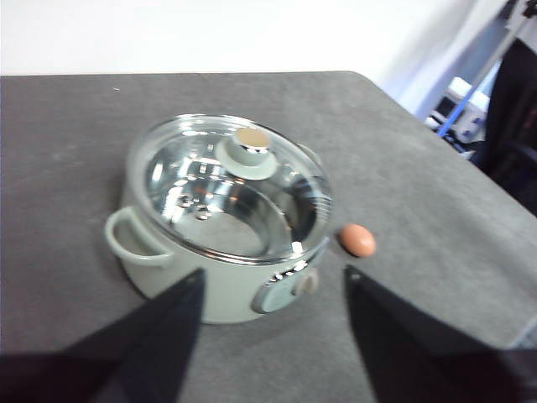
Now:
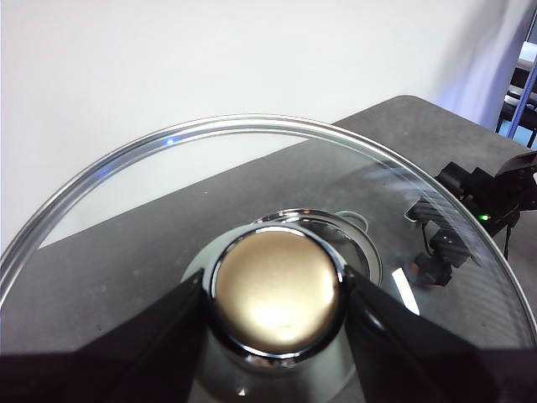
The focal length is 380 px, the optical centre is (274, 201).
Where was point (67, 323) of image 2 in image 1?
out of view
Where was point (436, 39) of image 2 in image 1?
[400, 27]
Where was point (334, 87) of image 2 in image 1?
[296, 29]
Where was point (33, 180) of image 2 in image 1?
out of view
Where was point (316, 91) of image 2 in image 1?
[277, 25]
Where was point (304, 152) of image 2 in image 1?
[249, 84]
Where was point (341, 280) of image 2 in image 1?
on the gripper
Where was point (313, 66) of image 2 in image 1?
out of view
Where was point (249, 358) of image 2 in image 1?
moved
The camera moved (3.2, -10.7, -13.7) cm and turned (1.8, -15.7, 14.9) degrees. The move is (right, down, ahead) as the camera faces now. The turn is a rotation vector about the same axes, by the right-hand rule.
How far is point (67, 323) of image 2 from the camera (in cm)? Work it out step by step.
Same point in image 1: out of view, so can't triangulate
Depth by eye ≈ 67.3 cm
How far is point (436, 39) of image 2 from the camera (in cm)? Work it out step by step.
Same point in image 1: (400, 27)
Lens distortion: small
With the camera's turn undone = (400, 27) rotated by (-1.8, 15.7, -14.9) degrees = (469, -23)
Disparity in y = -23 - 39 = -62 px
Pixels from centre = -23 - 201 = -224 px
Depth = (focal length * move down - pixels from centre * move ahead) / disparity = (380 * (-10.7) - (-224) * (-13.7)) / (-62) = (-4066 - 3068.8) / (-62) = -7134.8 / (-62) = 115.1 cm
